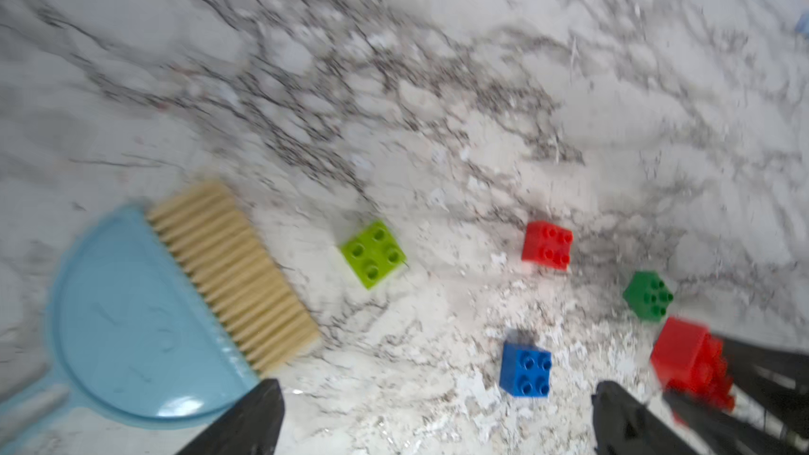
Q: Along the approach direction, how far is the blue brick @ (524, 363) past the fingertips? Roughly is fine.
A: 10 cm.
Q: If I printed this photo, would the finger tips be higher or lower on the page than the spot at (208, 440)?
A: Higher.
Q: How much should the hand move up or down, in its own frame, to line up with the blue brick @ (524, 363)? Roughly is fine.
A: 11 cm down.
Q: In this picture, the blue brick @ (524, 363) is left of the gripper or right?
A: Right.
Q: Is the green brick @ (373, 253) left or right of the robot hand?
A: Left.
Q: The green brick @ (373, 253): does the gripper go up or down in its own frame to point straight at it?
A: Down.
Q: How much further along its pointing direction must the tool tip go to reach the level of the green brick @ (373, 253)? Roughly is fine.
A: 11 cm.
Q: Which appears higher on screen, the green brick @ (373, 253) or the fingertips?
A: The green brick @ (373, 253).
